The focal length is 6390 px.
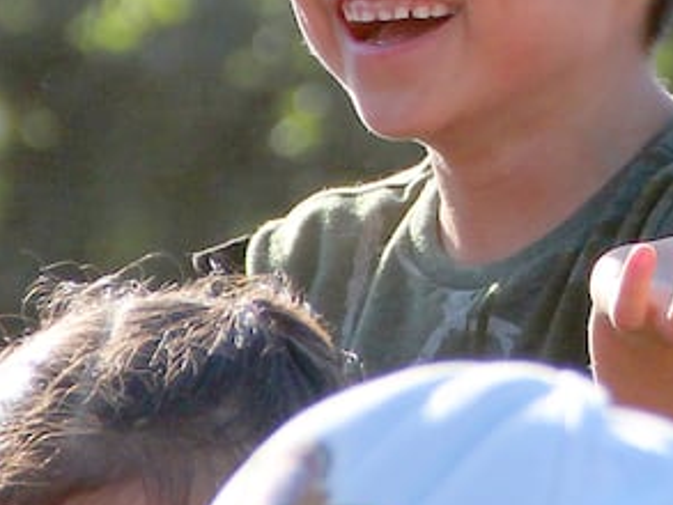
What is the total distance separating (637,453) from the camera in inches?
130

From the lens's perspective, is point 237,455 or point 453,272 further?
point 453,272

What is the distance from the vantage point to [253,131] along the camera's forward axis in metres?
19.9

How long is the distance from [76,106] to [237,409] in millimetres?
15970

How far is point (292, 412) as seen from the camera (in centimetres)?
492

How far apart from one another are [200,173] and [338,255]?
13.5 m

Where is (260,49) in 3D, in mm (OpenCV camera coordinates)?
(-232, -621, 19524)

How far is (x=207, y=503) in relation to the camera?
474 centimetres

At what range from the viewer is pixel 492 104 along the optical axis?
6.35 meters

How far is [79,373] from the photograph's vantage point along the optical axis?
494 centimetres

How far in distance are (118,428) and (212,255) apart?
2213 mm

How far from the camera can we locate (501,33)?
6.34 metres

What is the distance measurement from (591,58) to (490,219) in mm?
211

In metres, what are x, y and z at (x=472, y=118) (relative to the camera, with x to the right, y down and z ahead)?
(0.13, -0.13, 6.35)

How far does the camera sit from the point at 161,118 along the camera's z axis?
793 inches

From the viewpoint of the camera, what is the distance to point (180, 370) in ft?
16.1

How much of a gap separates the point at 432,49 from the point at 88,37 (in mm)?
13994

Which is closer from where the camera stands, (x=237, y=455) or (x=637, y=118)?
(x=237, y=455)

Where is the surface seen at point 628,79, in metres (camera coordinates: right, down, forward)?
(0.30, -0.18, 6.54)

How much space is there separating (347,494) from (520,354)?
2826 mm
